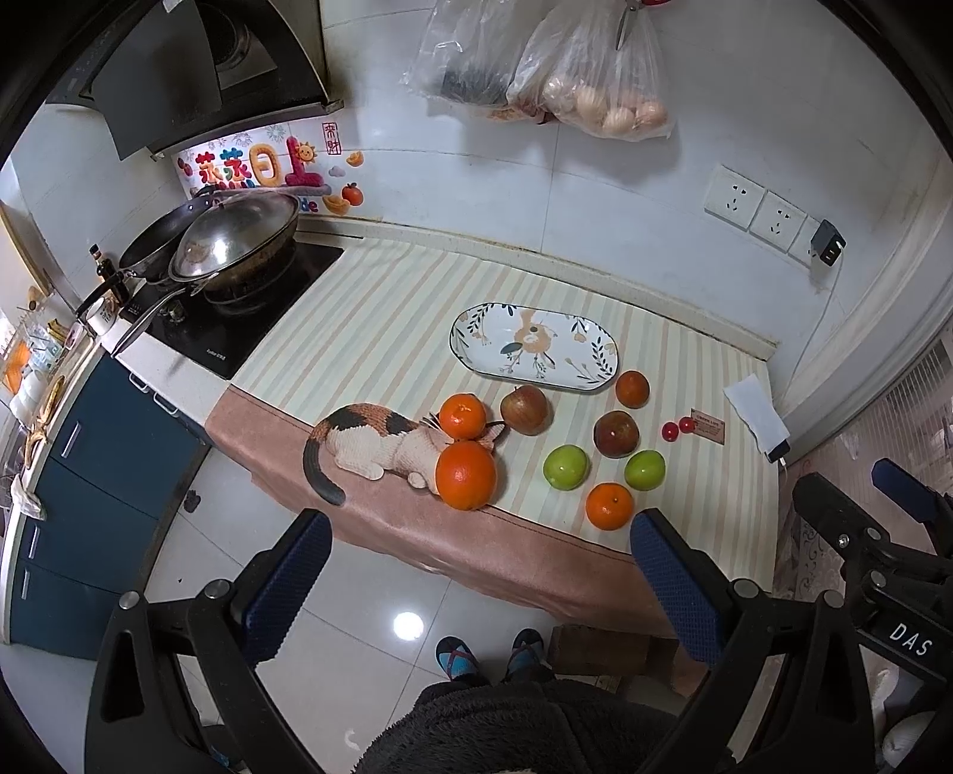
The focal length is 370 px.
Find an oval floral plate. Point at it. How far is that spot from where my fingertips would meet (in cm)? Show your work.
Where the fingertips would meet: at (478, 498), depth ≈ 13.1 cm
Oval floral plate: at (498, 340), depth ≈ 60.4 cm
Ahead = object depth - fingertip depth = 60.4 - 13.1 = 47.3 cm
Right of the fingertips ≈ 3.3 cm
Down from the fingertips ≈ -14.1 cm
Distance = √(ahead² + right² + down²) = √(47.3² + 3.3² + (-14.1)²) = 49.5 cm
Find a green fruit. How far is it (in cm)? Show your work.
Pixel: (567, 463)
Opposite edges: (550, 483), (583, 450)
Span in pixels = √((583 - 550)² + (483 - 450)²) = 47 px
True span ≈ 6.1 cm
Depth = focal length × true span / span in pixels = 370 × 6.1 / 47 = 48.0 cm
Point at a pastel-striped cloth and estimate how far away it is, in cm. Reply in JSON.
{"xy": [368, 331], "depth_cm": 62.0}
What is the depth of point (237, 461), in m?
0.540
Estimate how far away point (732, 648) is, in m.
0.047
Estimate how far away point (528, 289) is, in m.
0.687
